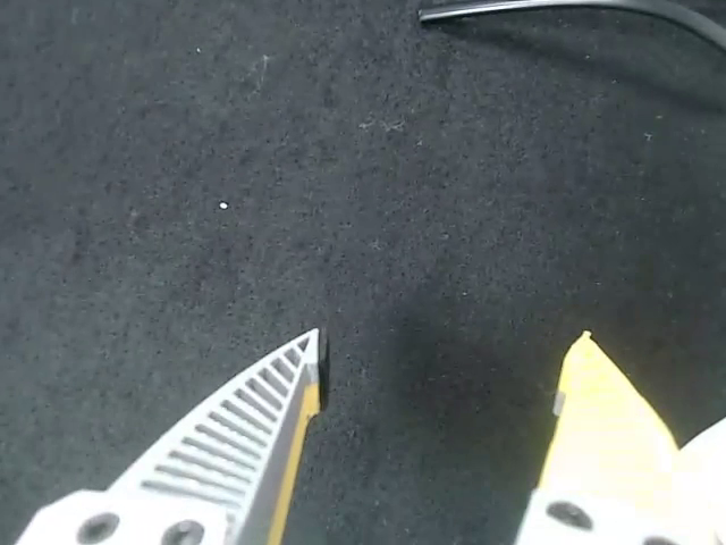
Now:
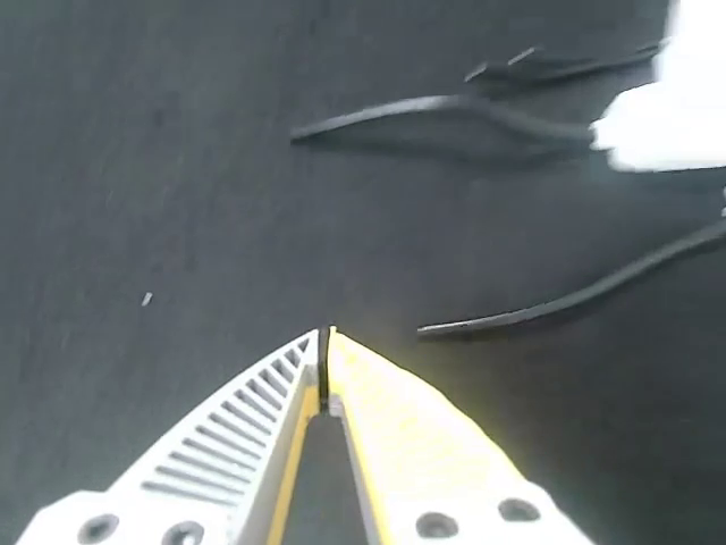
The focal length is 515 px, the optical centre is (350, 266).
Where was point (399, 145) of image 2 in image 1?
[563, 50]
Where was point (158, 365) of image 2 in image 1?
[231, 287]
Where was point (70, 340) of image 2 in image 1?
[129, 242]
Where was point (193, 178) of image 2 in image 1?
[292, 58]
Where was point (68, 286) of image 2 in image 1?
[129, 176]
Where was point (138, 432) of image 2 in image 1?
[203, 362]
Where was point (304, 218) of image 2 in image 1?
[427, 131]
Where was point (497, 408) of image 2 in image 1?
hidden
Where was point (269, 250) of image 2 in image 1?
[378, 166]
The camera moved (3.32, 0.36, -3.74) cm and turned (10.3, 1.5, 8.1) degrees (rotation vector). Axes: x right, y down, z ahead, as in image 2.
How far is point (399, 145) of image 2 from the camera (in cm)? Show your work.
Same point in image 1: (563, 50)
Lens distortion: small
Corrected for the turn = (563, 50) rotated by (-10.3, -1.5, -8.1) degrees = (511, 129)
Shift in x = 511 − 399 = 112 px
Pixels from centre = 511 − 350 = 161 px
Depth = (focal length × move right − pixels from centre × move ahead) ÷ shift = (515 × 3.32 − 161 × (-3.74)) ÷ 112 = (1709.8 − (-602.14)) ÷ 112 = 2311.94 ÷ 112 = 20.6 cm
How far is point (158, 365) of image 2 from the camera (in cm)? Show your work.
Same point in image 1: (231, 287)
Lens distortion: small
Corrected for the turn = (231, 287) rotated by (-10.3, -1.5, -8.1) degrees = (224, 400)
Shift in x = 224 − 158 = 66 px
Pixels from centre = 224 − 350 = -126 px
Depth = (focal length × move right − pixels from centre × move ahead) ÷ shift = (515 × 3.32 − (-126) × (-3.74)) ÷ 66 = (1709.8 − 471.24) ÷ 66 = 1238.56 ÷ 66 = 18.8 cm
